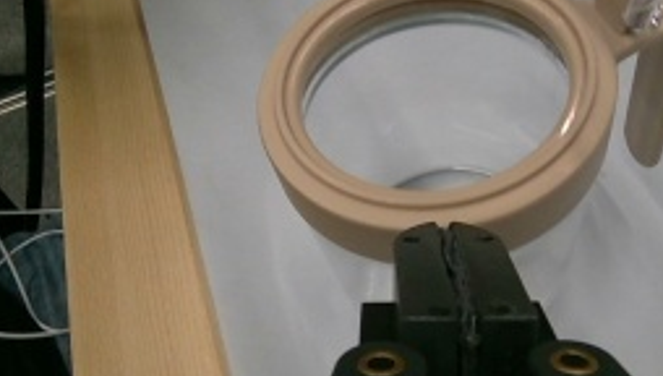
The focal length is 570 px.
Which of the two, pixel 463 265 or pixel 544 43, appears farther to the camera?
pixel 544 43

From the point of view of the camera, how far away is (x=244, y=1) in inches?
11.97

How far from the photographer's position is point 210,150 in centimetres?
25.4

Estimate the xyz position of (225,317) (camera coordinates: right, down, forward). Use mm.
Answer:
(-38, 47, 209)

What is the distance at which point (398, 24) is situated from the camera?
0.150 metres

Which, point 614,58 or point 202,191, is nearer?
point 614,58

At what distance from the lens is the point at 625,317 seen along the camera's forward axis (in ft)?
0.574

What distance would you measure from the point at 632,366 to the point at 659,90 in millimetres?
86

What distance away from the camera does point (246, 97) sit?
0.876 ft

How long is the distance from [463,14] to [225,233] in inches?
5.04

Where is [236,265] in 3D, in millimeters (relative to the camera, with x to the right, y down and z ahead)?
(-35, 30, 220)

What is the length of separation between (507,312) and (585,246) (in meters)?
0.135

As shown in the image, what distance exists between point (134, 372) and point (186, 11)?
183mm

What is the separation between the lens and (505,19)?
0.142 metres

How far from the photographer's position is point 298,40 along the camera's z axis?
141mm

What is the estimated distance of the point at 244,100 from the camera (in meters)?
0.266

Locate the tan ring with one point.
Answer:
(437, 110)

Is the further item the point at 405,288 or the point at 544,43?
the point at 544,43
